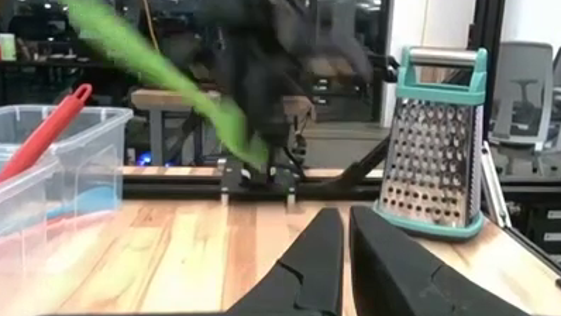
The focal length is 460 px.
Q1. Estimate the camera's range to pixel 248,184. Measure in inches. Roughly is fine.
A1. Approximately 30 in

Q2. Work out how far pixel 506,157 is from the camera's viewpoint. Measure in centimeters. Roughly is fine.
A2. Approximately 300 cm

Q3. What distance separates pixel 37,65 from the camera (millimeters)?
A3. Approximately 3937 mm

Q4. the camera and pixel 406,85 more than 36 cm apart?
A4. Yes

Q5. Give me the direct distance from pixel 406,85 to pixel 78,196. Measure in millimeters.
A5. Approximately 435 mm

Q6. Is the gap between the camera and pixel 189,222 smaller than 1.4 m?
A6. Yes

